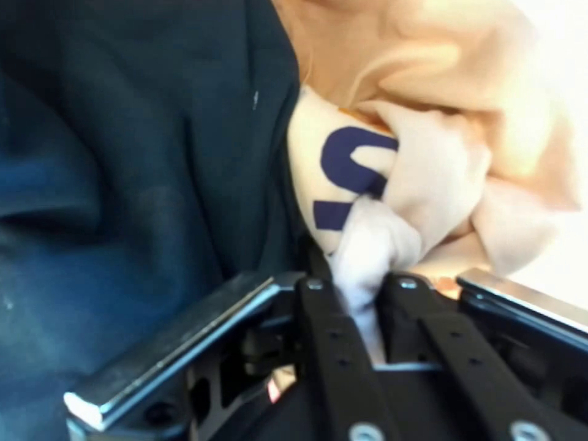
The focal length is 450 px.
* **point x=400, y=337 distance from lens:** 4.6 in
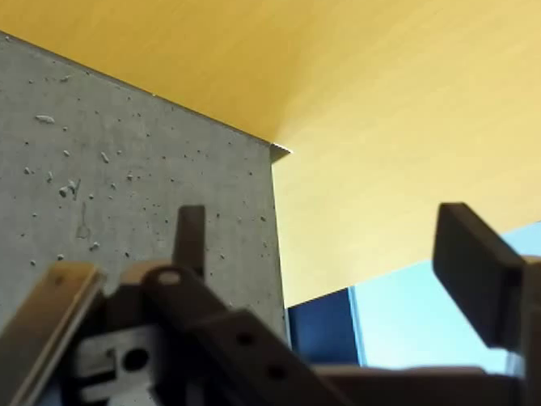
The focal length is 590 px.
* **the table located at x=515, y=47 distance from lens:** 21.9 in
